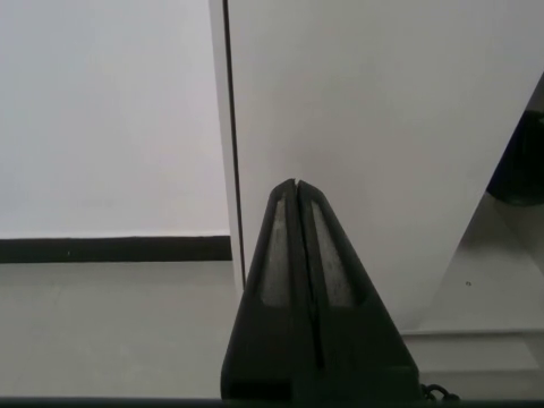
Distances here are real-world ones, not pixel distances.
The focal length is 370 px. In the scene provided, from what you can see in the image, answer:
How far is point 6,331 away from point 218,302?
0.427 m

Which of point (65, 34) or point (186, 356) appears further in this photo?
point (186, 356)

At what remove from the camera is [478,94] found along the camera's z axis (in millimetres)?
318

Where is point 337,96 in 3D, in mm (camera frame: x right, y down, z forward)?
(54, -88, 309)

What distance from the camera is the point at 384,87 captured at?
308 mm

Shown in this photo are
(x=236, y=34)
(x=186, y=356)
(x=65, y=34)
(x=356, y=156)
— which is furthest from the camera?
(x=186, y=356)

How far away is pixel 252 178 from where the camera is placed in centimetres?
35.4

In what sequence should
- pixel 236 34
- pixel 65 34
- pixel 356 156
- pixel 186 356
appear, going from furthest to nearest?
pixel 186 356 → pixel 65 34 → pixel 356 156 → pixel 236 34

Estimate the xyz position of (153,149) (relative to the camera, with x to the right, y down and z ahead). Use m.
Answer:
(-0.217, -0.101, 0.679)

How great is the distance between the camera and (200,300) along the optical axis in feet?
2.563

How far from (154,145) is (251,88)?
0.425 m

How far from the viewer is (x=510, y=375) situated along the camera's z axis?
0.685 meters

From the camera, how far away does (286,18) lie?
0.876 ft

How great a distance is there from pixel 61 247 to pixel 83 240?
0.182 feet

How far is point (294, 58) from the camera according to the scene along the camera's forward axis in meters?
0.286

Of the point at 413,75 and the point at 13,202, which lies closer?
the point at 413,75

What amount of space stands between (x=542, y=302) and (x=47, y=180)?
917 millimetres

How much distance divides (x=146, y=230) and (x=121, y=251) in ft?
0.265

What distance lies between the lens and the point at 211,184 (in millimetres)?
734

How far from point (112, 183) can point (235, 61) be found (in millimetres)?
531

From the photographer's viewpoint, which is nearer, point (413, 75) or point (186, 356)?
point (413, 75)

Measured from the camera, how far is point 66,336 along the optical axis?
0.727 meters

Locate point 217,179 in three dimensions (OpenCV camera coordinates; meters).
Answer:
(-0.107, -0.047, 0.723)
